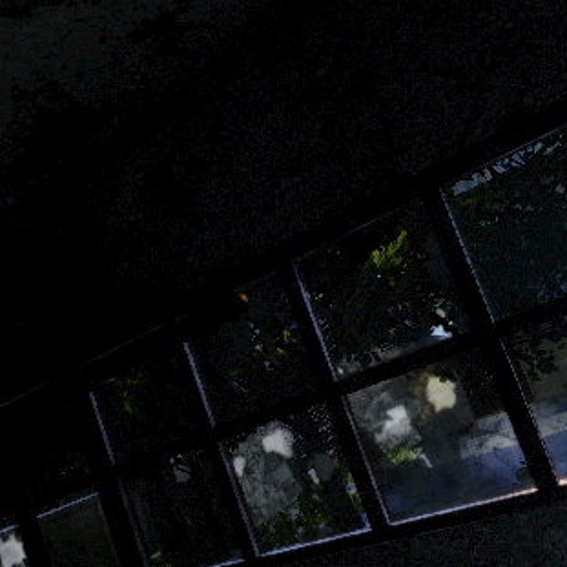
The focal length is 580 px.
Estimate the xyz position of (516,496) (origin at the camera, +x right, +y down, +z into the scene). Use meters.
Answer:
(1.65, 1.51, 3.91)

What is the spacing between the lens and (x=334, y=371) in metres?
4.67

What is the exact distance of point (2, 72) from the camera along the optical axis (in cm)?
461

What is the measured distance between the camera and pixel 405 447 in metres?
26.0

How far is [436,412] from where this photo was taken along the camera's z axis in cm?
2499

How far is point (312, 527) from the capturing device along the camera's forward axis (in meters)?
16.9

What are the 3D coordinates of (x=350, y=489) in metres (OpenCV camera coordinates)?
(2.74, 8.34, 22.61)

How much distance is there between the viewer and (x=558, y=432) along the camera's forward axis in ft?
62.0

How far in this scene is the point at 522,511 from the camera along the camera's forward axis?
12.7 ft

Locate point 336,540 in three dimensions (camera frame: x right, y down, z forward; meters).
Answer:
(0.44, 2.10, 4.55)

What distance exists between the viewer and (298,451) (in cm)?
3327

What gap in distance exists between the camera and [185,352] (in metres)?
5.30
